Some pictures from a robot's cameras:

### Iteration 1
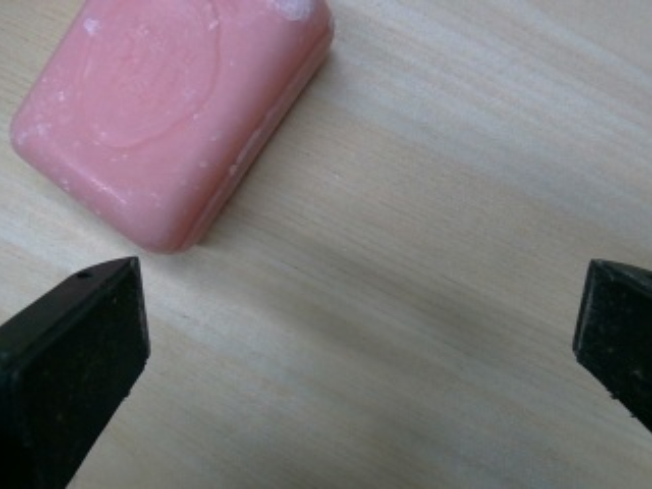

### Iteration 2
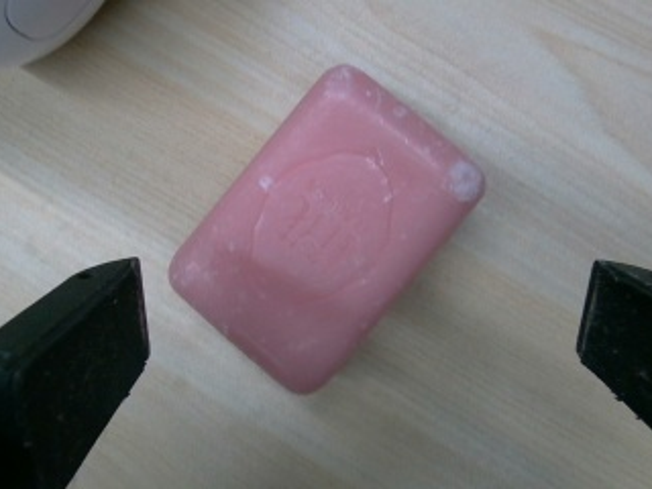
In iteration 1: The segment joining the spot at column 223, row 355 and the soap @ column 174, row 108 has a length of 7.2 cm.

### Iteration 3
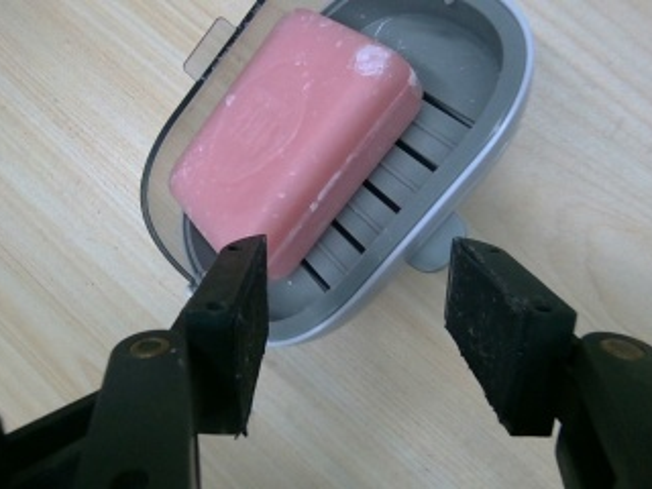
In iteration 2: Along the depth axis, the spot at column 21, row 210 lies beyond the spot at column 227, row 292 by 3.3 cm.
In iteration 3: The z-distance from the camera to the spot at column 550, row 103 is 16.8 cm.
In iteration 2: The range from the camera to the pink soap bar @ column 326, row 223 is 11.0 cm.
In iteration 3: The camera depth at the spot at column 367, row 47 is 13.8 cm.
